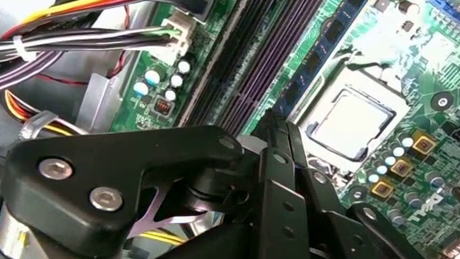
From this vantage point, how far off is the square silver processor at (355,111)? Answer: 196mm
How much is the width of the square silver processor at (355,111)? Answer: 55mm
